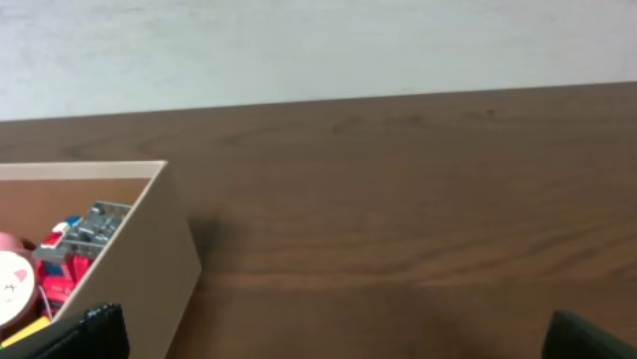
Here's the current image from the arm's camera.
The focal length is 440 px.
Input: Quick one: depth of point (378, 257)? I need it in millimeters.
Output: 355 millimeters
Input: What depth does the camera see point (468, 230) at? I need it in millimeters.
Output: 373 millimeters
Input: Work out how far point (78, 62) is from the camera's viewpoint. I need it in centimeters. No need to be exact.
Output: 59 centimeters
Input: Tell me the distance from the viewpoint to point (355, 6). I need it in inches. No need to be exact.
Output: 22 inches
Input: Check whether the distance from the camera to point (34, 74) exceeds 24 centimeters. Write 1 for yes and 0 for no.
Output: 1
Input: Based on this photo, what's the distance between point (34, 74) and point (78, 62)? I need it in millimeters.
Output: 66 millimeters
